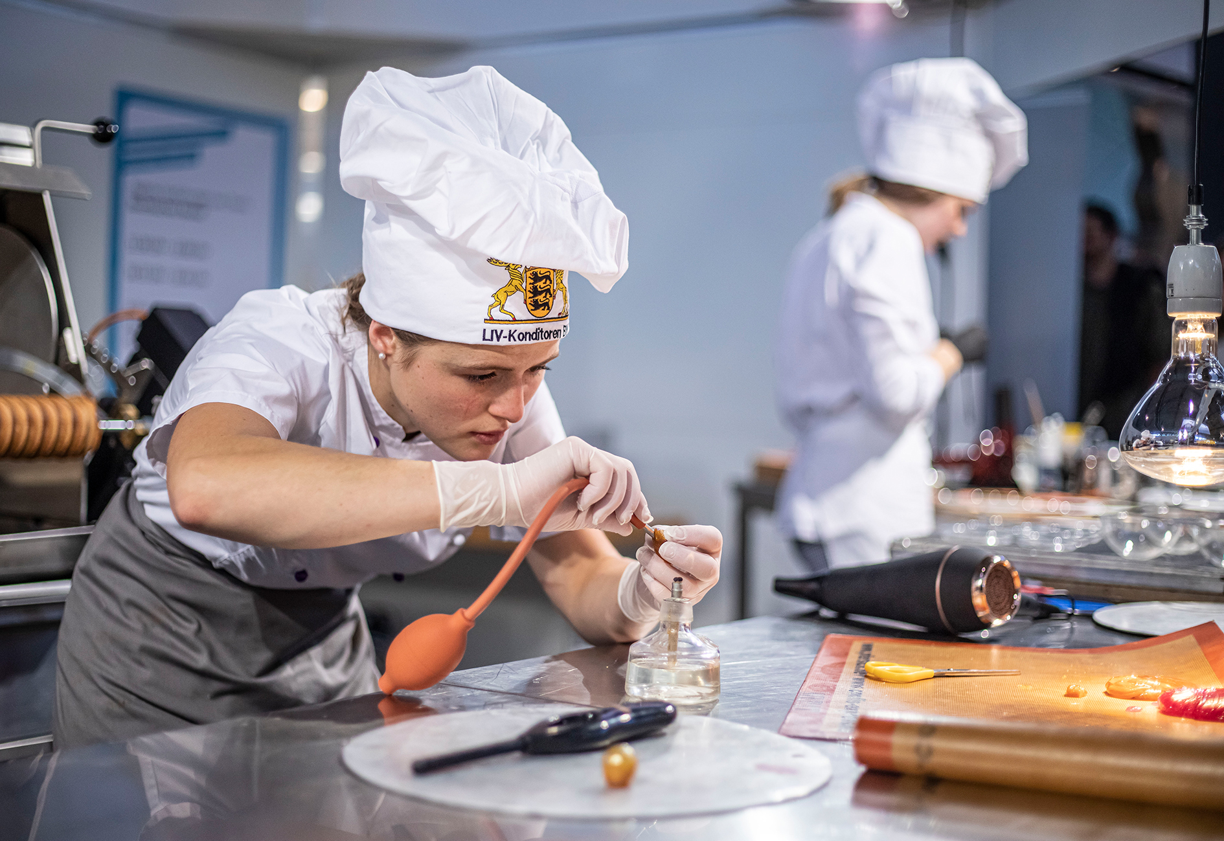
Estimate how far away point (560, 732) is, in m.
0.756
